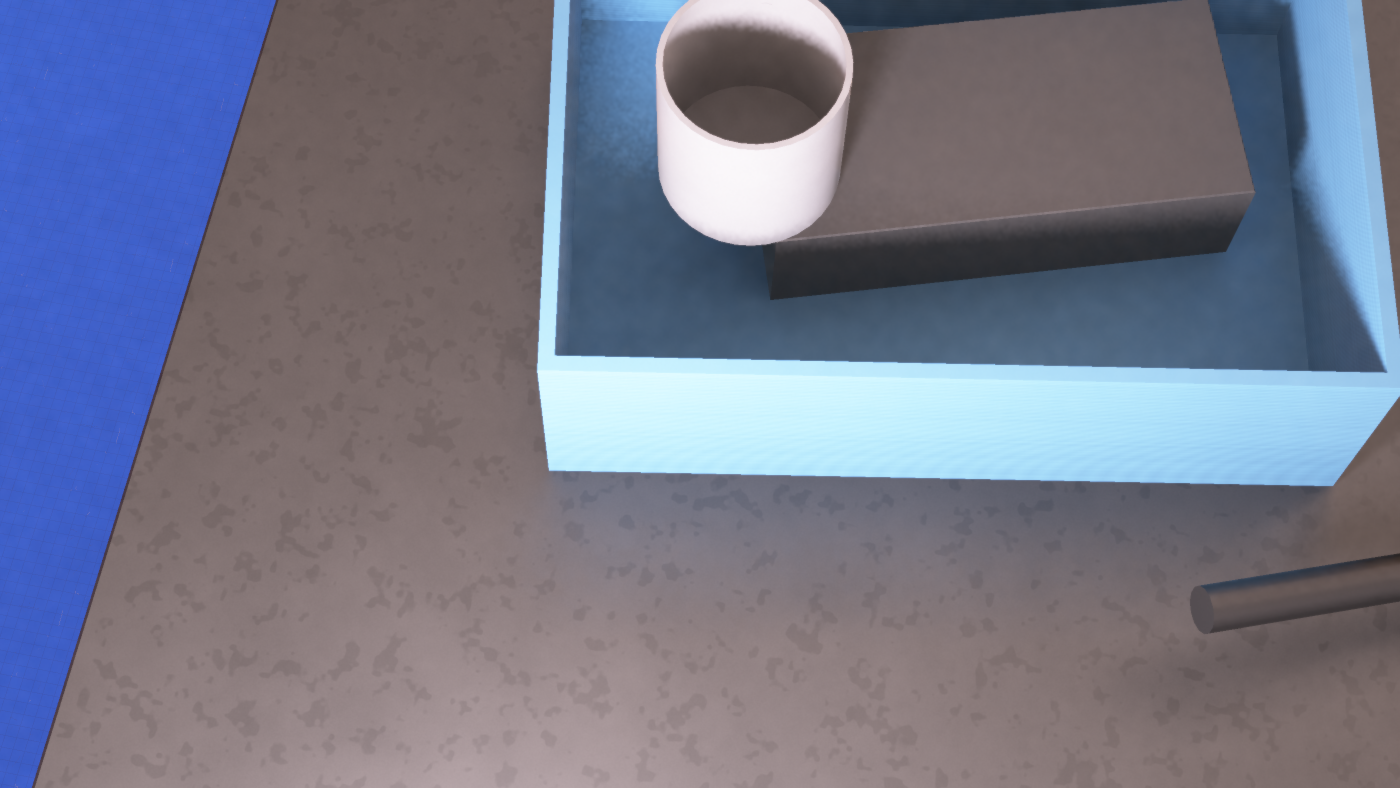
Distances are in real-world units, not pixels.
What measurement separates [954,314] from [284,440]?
0.335 m

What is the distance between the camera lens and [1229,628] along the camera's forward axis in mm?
1039

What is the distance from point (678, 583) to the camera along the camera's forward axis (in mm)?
1111

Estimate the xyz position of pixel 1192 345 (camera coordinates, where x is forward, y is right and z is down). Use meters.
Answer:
(1.161, 0.244, -0.024)

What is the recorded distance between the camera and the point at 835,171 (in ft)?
3.578

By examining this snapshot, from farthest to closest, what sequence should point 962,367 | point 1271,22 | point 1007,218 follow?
1. point 1271,22
2. point 1007,218
3. point 962,367

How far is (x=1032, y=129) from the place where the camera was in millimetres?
1133

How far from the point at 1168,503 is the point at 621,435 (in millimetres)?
268

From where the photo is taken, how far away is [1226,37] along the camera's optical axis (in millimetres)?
1232

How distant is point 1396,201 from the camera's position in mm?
1198

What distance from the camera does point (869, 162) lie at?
112.5cm

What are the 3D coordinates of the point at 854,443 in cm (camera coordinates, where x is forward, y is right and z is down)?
(109.5, 7.2, 2.3)

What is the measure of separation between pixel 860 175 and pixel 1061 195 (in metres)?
0.096

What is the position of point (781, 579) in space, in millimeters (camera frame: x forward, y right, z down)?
(1112, 39, 88)

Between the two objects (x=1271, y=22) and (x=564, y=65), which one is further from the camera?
(x=1271, y=22)

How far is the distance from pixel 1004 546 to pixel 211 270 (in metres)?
0.416

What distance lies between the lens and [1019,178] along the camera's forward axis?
1.123 m

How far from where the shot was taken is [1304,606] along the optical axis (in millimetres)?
1045

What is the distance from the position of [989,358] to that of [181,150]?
1.287 meters

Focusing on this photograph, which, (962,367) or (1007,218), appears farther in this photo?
(1007,218)

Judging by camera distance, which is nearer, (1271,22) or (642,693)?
(642,693)

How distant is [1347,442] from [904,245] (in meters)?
0.226

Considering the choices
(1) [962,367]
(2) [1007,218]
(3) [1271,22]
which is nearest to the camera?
(1) [962,367]
